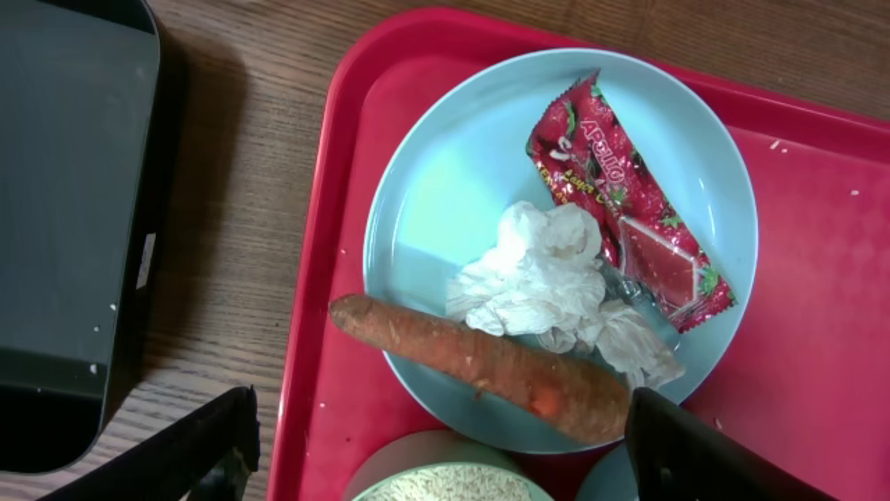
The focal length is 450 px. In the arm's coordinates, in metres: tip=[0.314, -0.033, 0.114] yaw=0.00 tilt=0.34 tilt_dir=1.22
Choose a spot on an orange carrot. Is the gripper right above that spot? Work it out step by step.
Orange carrot: pixel (563, 388)
Spot straight below the gripper: (416, 302)
Offset right in the picture: about 0.063 m
Offset up in the picture: about -0.037 m
Picture right, in the arm's axes = (cos(yaw), sin(yaw)) = (cos(0.00), sin(0.00)) = (1.000, 0.000)
Picture up, in the arm's axes = (-sin(yaw), cos(yaw)) = (0.000, 1.000)
Move = offset right * picture right + offset up * picture up = 0.063 * (1.000, 0.000) + (-0.037) * (0.000, 1.000) = (0.063, -0.037) m
New position = tip + move = (0.314, -0.033) + (0.063, -0.037) = (0.377, -0.070) m
Length of the move = sqrt(0.063^2 + (-0.037)^2) = 0.073 m
Lined up (within 0.02 m)? 0.073 >= 0.02, so no
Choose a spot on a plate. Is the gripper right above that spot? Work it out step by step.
Plate: pixel (462, 173)
Spot straight below the gripper: (416, 302)
Offset right in the picture: about 0.023 m
Offset up in the picture: about 0.054 m
Picture right, in the arm's axes = (cos(yaw), sin(yaw)) = (cos(0.00), sin(0.00)) = (1.000, 0.000)
Picture up, in the arm's axes = (-sin(yaw), cos(yaw)) = (0.000, 1.000)
Move = offset right * picture right + offset up * picture up = 0.023 * (1.000, 0.000) + 0.054 * (0.000, 1.000) = (0.023, 0.054) m
New position = tip + move = (0.314, -0.033) + (0.023, 0.054) = (0.337, 0.021) m
Length of the move = sqrt(0.023^2 + 0.054^2) = 0.059 m
Lined up (within 0.02 m)? 0.059 >= 0.02, so no
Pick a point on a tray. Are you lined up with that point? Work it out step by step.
Tray: pixel (796, 398)
Spot straight below the gripper: (416, 302)
Offset right in the picture: about 0.218 m
Offset up in the picture: about -0.070 m
Picture right, in the arm's axes = (cos(yaw), sin(yaw)) = (cos(0.00), sin(0.00)) = (1.000, 0.000)
Picture up, in the arm's axes = (-sin(yaw), cos(yaw)) = (0.000, 1.000)
Move = offset right * picture right + offset up * picture up = 0.218 * (1.000, 0.000) + (-0.070) * (0.000, 1.000) = (0.218, -0.070) m
New position = tip + move = (0.314, -0.033) + (0.218, -0.070) = (0.532, -0.103) m
Length of the move = sqrt(0.218^2 + (-0.070)^2) = 0.229 m
Lined up (within 0.02 m)? 0.229 >= 0.02, so no
